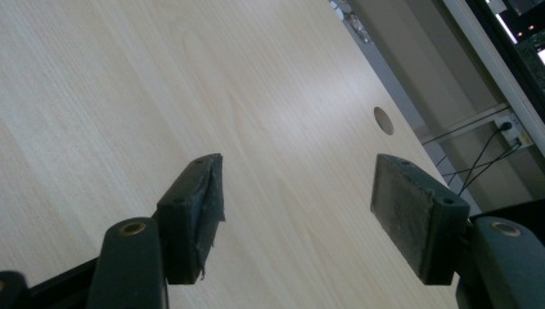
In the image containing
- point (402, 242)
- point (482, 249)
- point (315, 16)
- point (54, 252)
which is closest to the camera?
point (482, 249)

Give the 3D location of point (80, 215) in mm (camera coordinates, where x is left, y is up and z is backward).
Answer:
(103, -33, -149)

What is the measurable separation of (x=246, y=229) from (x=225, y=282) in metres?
0.040

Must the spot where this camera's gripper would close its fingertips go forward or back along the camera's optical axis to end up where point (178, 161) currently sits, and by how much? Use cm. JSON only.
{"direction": "forward", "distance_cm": 8.5}

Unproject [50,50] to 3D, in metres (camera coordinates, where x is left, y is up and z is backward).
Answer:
(0.137, 0.064, -0.172)

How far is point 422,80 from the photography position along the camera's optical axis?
1.737 meters

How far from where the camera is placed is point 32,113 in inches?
6.05

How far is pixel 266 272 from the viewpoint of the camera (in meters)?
0.208

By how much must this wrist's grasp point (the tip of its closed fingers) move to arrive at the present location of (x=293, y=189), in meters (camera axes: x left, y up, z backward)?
(-0.011, -0.026, -0.147)

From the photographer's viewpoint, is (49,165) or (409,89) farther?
(409,89)

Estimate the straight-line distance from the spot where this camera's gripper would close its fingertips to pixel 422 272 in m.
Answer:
0.055

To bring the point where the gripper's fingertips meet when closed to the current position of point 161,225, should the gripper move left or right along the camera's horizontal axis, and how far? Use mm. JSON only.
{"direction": "left", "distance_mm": 36}

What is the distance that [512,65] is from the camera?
1064mm

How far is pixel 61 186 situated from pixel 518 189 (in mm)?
2089

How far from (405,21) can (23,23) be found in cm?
195.1

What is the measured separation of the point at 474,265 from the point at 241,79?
0.801ft

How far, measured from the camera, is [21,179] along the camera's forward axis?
14.0cm

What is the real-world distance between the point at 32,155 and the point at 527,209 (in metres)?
1.690

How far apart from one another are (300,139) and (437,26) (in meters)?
1.762

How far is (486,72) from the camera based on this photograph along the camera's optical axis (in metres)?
1.524

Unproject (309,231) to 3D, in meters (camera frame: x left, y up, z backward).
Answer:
(-0.033, -0.069, -0.251)

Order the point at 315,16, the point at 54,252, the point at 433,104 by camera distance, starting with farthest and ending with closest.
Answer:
the point at 433,104 → the point at 315,16 → the point at 54,252

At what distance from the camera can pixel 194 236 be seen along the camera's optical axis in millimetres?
70

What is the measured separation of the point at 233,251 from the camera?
198 millimetres

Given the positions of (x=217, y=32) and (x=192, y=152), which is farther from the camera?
(x=217, y=32)

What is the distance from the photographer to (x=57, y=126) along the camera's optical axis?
15.9 centimetres

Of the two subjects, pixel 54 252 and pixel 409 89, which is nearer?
pixel 54 252
